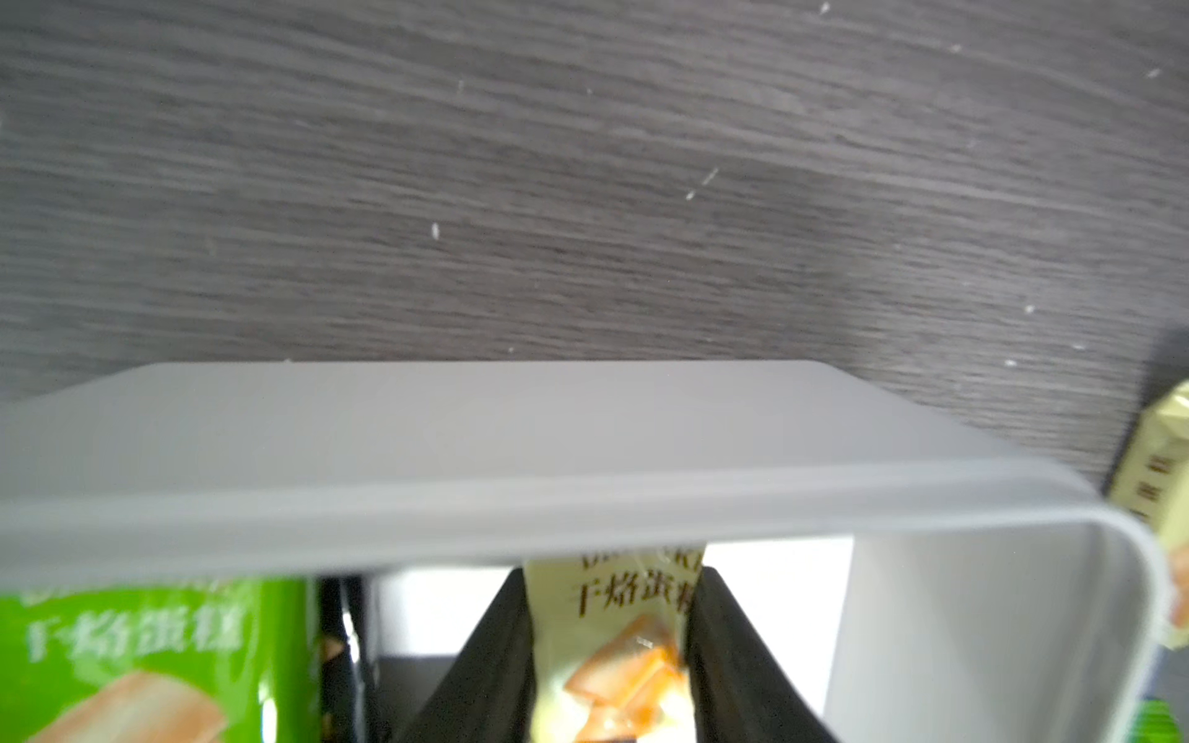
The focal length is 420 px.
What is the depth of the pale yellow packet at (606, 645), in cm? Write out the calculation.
Real size ≈ 2.7 cm
Edge pixels: (534, 645), (683, 645)
Apparent size = 683 - 534 = 149 px
Distance from the camera = focal length × real size / apparent size = 420 × 2.7 / 149 = 7.6 cm
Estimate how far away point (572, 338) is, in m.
0.094
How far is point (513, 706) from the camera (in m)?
0.069
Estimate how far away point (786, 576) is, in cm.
11.6
